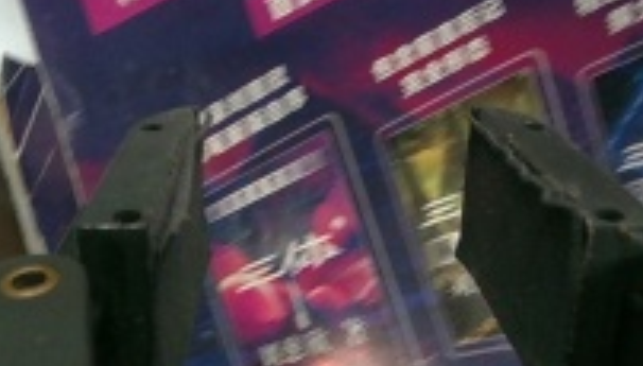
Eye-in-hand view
Q1. How far does the camera sit from the spot at (542, 224)?
A1. 3.3 in.

Q2. I want to know how far the spot at (310, 297) is from the camera.
A2. 6.9 in.

Q3. I'd like to know the distance between the spot at (542, 224) and the spot at (351, 109).
A3. 3.5 in.

